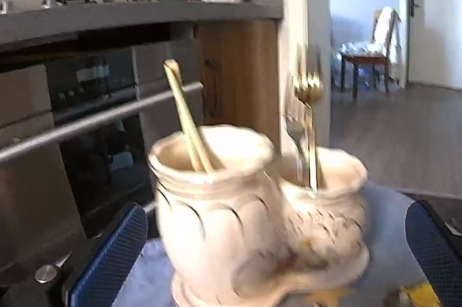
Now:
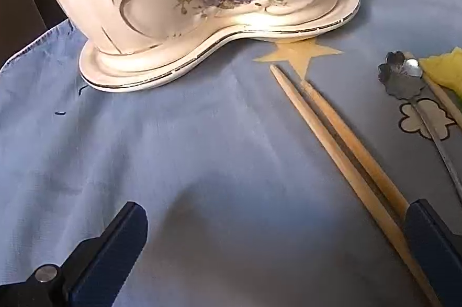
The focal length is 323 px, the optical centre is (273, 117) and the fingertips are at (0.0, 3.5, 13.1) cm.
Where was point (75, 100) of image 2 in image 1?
out of view
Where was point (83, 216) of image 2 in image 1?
out of view
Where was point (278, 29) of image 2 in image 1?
[320, 286]
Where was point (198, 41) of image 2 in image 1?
[270, 295]
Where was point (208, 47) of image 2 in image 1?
[277, 299]
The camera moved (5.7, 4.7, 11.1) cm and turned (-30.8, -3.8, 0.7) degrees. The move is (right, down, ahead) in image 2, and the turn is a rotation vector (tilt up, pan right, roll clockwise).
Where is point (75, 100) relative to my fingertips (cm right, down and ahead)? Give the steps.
Same point in image 1: out of view, so can't triangulate
Depth ≈ 17.5 cm
Right of the camera ≈ -12.4 cm
Down from the camera ≈ -1.1 cm
Offset = (right, down, depth) − fingertips = (-12.4, -1.1, 17.5) − (0.0, 3.5, 13.1) = (-12.4, -4.6, 4.4) cm
Between the fingers? no
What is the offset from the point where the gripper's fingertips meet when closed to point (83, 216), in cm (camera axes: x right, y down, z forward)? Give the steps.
Same point in image 1: out of view, so can't triangulate
Depth ≈ 12.4 cm
Right of the camera ≈ -8.6 cm
Down from the camera ≈ 4.5 cm
Offset = (right, down, depth) − fingertips = (-8.6, 4.5, 12.4) − (0.0, 3.5, 13.1) = (-8.6, 1.0, -0.7) cm
Between the fingers? no
